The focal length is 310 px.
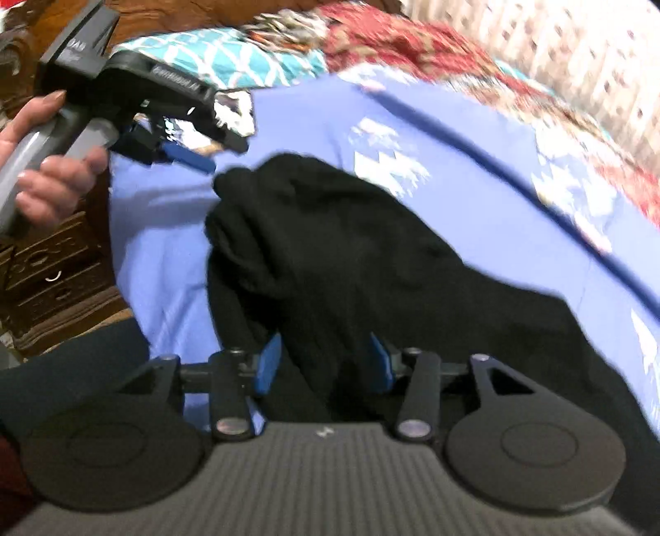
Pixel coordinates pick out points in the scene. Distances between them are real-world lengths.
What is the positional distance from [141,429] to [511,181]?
22.53 inches

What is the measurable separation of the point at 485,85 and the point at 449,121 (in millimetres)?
221

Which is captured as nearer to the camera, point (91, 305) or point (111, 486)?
point (111, 486)

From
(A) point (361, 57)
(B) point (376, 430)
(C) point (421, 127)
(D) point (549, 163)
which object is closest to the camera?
(B) point (376, 430)

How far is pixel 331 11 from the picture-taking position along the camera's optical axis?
30.12 inches

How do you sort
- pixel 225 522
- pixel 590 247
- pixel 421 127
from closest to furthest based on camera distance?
pixel 225 522 → pixel 590 247 → pixel 421 127

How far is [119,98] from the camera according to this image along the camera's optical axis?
159 millimetres

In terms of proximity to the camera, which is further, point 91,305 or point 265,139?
point 91,305

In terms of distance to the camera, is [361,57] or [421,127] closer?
[421,127]

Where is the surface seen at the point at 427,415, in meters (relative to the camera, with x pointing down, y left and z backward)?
(0.033, -0.022, -0.061)

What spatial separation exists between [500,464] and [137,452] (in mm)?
67

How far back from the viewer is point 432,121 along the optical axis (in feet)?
1.802

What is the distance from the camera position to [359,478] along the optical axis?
4.2cm

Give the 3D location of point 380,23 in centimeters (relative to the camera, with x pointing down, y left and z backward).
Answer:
(-74.2, -16.1, -71.1)

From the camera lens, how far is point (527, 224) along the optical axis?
398mm

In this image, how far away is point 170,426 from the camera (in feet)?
0.170

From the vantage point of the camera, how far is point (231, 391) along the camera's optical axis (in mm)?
70

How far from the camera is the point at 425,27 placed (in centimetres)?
73.5

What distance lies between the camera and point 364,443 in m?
0.053

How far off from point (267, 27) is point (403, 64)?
1.332ft

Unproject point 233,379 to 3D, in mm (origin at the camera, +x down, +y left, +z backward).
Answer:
(31, 26, -77)

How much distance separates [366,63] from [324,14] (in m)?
0.294

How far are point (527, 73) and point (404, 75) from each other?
2.252 ft
